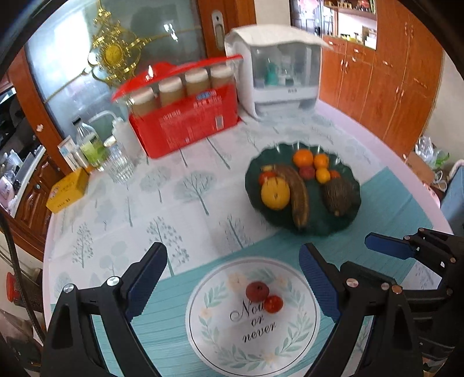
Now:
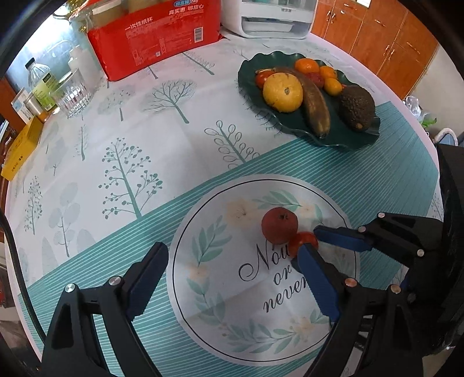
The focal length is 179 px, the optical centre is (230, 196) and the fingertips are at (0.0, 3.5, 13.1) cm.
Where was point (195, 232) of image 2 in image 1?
[207, 290]
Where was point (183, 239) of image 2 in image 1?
[199, 292]
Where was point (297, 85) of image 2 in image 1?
[284, 190]
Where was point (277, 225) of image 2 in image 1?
[255, 291]
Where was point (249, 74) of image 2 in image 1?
[256, 171]
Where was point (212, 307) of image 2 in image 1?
[211, 334]
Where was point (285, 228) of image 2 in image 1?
[260, 294]
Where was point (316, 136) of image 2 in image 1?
[296, 229]
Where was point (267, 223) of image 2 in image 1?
[249, 290]
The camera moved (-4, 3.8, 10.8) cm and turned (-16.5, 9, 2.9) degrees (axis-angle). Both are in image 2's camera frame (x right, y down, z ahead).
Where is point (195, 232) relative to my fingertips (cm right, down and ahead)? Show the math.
In image 1: (207, 290)
Lens distortion: too large to triangulate
Depth by eye ~ 16.6 cm
Right of the camera ~ -3.4 cm
Down from the camera ~ 3.5 cm
Offset = (right, down, depth) - fingertips = (-3.4, 3.5, 16.6) - (0.0, 3.5, 13.1) = (-3.4, 0.0, 3.5) cm
Is that point where the fingertips would close? no
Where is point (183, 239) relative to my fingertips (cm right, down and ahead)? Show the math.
In image 1: (199, 292)
Lens distortion: too large to triangulate
Depth by eye ~ 16.4 cm
Right of the camera ~ -4.6 cm
Down from the camera ~ 4.1 cm
Offset = (right, down, depth) - fingertips = (-4.6, 4.1, 16.4) - (0.0, 3.5, 13.1) = (-4.6, 0.6, 3.3) cm
Is that point where the fingertips would close? no
